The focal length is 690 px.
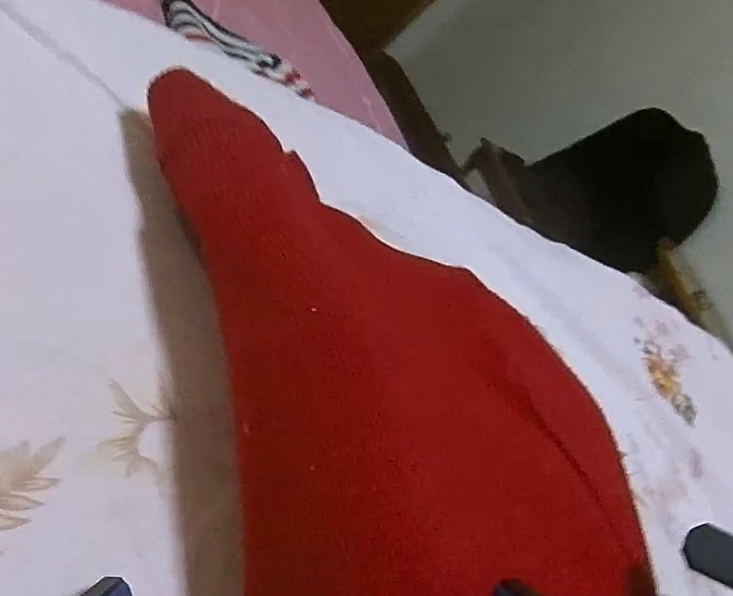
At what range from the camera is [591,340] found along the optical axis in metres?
0.498

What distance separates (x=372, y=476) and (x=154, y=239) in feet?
0.393

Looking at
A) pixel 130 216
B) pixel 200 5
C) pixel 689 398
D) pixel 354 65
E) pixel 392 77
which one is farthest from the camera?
pixel 392 77

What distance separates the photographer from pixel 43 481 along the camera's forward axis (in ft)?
0.489

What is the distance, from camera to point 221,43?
0.961 m

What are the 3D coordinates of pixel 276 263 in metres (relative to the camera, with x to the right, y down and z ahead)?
(-0.027, -0.011, 0.208)

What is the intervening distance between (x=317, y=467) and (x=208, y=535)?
0.038 m

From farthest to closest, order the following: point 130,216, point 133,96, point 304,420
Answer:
point 133,96, point 130,216, point 304,420

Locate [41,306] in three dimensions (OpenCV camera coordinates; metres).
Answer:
(-0.090, 0.000, 0.179)

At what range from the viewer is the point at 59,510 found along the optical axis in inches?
5.80

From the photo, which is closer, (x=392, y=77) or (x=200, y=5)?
(x=200, y=5)

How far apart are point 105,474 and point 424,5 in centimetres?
350.1

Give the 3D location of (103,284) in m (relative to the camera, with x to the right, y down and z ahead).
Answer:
(-0.080, -0.006, 0.201)

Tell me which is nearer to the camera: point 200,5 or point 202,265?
point 202,265

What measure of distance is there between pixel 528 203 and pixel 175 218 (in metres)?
2.040

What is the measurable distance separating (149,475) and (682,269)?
214.5 cm

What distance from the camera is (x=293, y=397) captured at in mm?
177

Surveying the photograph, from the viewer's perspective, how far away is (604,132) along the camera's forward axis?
239.3 centimetres

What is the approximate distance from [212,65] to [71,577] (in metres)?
0.284

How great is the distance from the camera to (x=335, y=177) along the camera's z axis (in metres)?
0.360

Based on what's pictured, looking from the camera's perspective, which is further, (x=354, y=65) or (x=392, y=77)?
(x=392, y=77)

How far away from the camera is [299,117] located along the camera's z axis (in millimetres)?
378

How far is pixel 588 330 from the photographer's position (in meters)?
0.500
